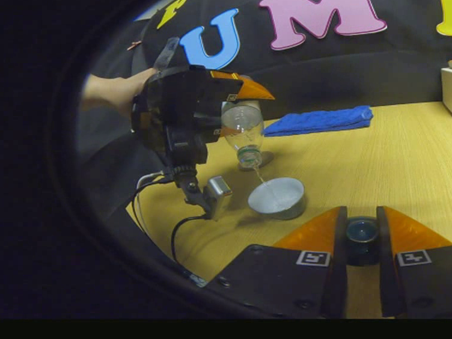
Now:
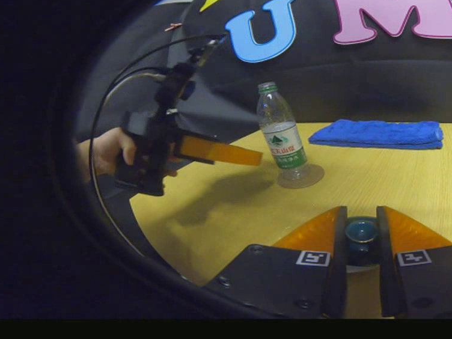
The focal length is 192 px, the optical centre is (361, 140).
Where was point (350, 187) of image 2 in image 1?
[293, 164]
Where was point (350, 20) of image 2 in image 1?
[283, 28]
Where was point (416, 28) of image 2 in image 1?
[338, 28]
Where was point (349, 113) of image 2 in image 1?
[292, 108]
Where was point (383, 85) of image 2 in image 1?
[317, 80]
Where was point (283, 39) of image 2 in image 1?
[229, 50]
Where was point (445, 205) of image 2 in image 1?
[364, 166]
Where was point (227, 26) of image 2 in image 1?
[181, 41]
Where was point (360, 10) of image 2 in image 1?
[291, 18]
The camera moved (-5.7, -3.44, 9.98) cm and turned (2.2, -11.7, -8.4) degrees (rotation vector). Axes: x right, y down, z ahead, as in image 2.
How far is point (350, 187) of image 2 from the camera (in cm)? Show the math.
In image 1: (293, 164)
Lens distortion: too large to triangulate
Depth ≈ 33.8 cm
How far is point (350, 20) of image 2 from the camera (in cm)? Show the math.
In image 1: (283, 28)
Lens distortion: too large to triangulate
Depth ≈ 46.7 cm
